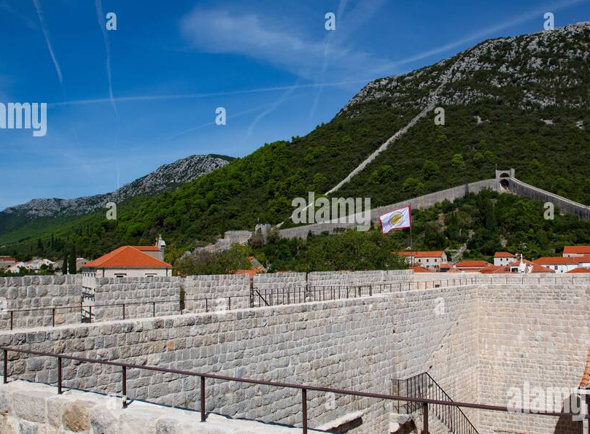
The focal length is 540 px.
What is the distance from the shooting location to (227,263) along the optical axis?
35447 mm

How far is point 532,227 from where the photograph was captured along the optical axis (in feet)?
170

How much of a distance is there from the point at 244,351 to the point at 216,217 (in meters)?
63.5

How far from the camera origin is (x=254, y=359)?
8.64 metres

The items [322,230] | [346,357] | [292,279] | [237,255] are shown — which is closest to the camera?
[346,357]

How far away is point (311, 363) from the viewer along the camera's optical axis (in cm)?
968

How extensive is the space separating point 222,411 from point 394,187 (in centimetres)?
6380

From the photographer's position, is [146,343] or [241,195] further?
[241,195]

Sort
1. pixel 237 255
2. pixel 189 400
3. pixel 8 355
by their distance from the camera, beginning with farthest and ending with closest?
pixel 237 255
pixel 189 400
pixel 8 355

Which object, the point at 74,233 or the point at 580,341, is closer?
the point at 580,341

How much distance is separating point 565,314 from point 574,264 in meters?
28.0

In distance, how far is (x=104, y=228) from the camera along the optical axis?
242ft

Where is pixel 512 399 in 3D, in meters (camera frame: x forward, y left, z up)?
(15.53, -6.51, -5.46)

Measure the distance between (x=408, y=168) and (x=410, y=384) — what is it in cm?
6286

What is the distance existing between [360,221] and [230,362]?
51.9 metres

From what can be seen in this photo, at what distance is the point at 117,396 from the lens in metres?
4.07

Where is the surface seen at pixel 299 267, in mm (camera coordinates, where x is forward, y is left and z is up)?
(39673, -360, -3730)

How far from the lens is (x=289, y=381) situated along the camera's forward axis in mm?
9069

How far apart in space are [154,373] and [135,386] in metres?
0.42

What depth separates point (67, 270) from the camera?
38.4 meters

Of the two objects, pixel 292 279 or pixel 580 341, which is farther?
pixel 292 279

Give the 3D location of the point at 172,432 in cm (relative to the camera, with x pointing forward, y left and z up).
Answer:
(357, 81, -142)

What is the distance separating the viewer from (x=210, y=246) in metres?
60.3
